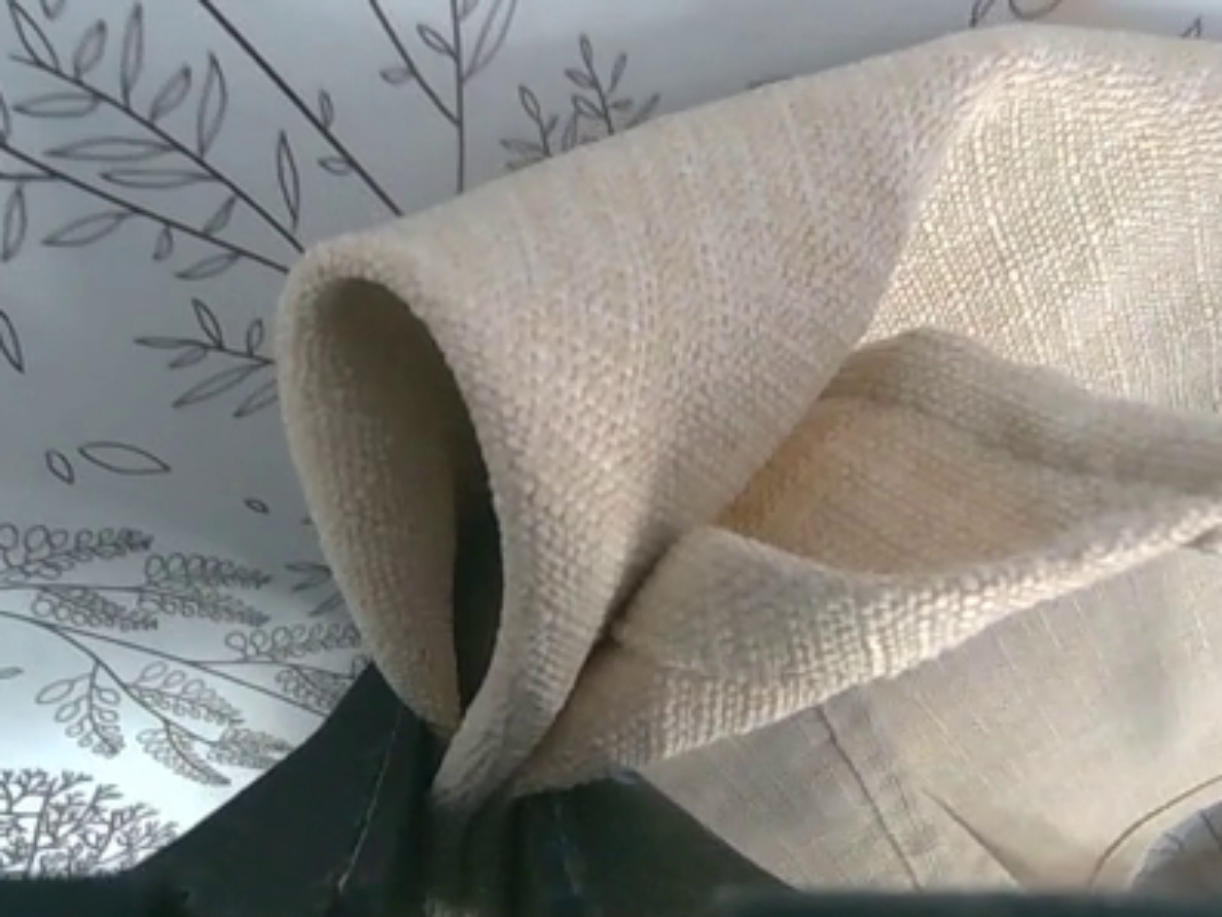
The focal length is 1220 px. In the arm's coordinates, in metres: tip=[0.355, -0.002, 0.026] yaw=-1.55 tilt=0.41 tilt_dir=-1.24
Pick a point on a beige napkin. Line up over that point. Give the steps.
Beige napkin: at (967, 433)
Going straight down, the gripper lands at: (438, 614)
Offset right in the image ≈ 0.052 m
Offset up in the image ≈ 0.034 m
Image right, in the arm's axes = (cos(yaw), sin(yaw)) = (cos(-1.55), sin(-1.55)) = (0.021, -1.000)
Image up, in the arm's axes = (-sin(yaw), cos(yaw)) = (1.000, 0.021)
Move = offset right × image right + offset up × image up = 0.052 × (0.021, -1.000) + 0.034 × (1.000, 0.021) = (0.035, -0.051) m
Goal = tip + move = (0.355, -0.002) + (0.035, -0.051) = (0.390, -0.053) m
Distance to move = √(0.035² + (-0.051)²) = 0.062 m
Already lined up (within 0.02 m)? 0.062 ≥ 0.02, so no
